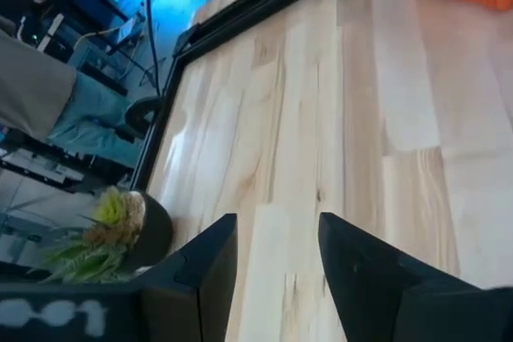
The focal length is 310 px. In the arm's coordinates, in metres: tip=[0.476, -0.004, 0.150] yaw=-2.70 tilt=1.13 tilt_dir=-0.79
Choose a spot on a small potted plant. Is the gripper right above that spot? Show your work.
Small potted plant: at (124, 242)
Where the gripper would land: (399, 314)
Gap right in the image: about -0.241 m
Gap up in the image: about 0.095 m
Image right, in the arm's axes = (cos(yaw), sin(yaw)) = (cos(-2.70), sin(-2.70)) = (-0.904, -0.427)
Image up, in the arm's axes = (-sin(yaw), cos(yaw)) = (0.427, -0.904)
Move = gap right * image right + gap up * image up = -0.241 * (-0.904, -0.427) + 0.095 * (0.427, -0.904) = (0.258, 0.017) m
New position = tip + move = (0.476, -0.004) + (0.258, 0.017) = (0.734, 0.013) m
Distance to move = sqrt(0.258^2 + 0.017^2) = 0.259 m
Lined up (within 0.02 m)? 0.259 >= 0.02, so no
